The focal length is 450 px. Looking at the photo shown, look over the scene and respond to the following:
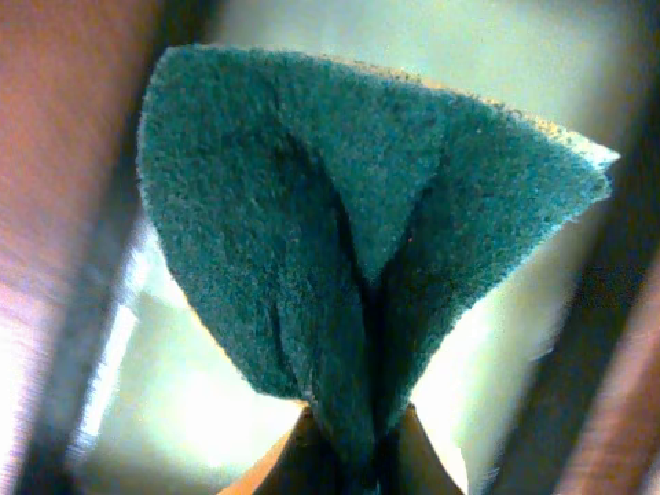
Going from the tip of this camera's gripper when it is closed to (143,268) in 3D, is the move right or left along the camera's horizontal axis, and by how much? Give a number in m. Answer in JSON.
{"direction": "left", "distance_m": 0.077}

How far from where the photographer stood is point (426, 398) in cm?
19.1

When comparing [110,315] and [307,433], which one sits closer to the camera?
[307,433]

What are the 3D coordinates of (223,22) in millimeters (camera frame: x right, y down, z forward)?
(-39, -82, 165)

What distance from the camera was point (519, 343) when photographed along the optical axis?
0.190 metres

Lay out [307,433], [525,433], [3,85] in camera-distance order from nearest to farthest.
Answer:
[307,433], [3,85], [525,433]

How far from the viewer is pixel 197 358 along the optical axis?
0.182 metres

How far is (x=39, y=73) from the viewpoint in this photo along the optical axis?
166 mm

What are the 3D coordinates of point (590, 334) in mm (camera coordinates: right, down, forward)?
(117, 39, 192)

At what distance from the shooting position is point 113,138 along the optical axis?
0.558ft

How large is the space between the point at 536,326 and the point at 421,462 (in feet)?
0.484

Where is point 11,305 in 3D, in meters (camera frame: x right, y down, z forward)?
(-0.120, 0.022, 0.176)

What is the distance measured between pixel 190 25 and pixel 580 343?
20.5 centimetres

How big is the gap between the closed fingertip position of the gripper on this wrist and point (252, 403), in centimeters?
10.3

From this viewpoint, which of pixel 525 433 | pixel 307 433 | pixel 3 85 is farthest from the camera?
pixel 525 433

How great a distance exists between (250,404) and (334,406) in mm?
124

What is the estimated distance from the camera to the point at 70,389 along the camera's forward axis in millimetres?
180

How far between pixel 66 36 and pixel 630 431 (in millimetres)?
291

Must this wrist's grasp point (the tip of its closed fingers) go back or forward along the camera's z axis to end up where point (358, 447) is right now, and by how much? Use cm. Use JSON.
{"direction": "back", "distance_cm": 2.4}

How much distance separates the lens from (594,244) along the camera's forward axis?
185 millimetres

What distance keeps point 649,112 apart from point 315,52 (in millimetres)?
142

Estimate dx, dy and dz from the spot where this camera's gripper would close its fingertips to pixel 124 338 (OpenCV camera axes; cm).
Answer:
(-8.5, 0.1, 8.3)

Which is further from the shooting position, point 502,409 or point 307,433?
point 502,409

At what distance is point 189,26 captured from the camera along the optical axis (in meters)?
0.164

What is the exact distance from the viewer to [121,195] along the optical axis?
0.567 ft

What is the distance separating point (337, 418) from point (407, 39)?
14.8 cm

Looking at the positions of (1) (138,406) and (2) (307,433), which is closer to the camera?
(2) (307,433)
